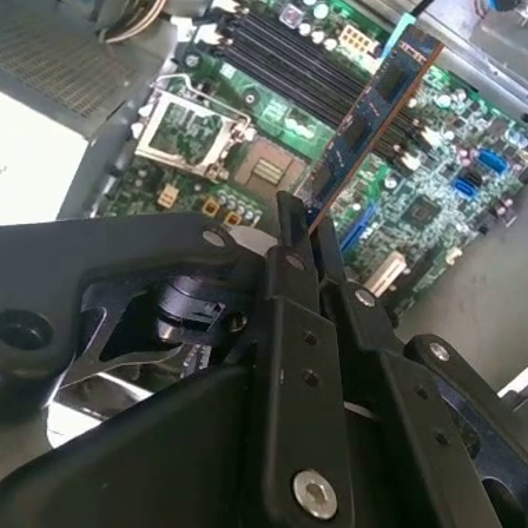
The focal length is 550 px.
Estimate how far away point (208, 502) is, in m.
0.06
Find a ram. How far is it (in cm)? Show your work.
Pixel: (382, 115)
Endpoints: (308, 205), (427, 35)
Span in the image = sqrt((427 - 308)^2 + (205 - 35)^2) = 208 px
Actual span ≈ 5.4 cm
Depth = focal length * actual span / span in the image = 550 * 5.4 / 208 = 14.3 cm
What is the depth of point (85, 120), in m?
0.24
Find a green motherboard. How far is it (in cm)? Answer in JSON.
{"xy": [448, 213], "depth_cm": 39.6}
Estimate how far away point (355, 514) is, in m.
0.07
